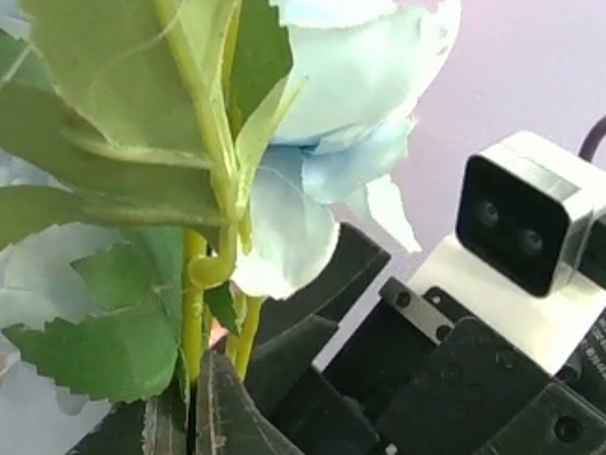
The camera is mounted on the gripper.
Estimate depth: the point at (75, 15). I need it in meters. 0.079 m
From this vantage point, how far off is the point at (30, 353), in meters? 0.104 m
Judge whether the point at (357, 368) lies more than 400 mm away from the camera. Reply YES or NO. NO
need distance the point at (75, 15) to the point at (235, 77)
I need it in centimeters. 3.1 cm
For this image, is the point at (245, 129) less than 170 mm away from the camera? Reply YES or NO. YES
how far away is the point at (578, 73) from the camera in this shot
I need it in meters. 0.720 m
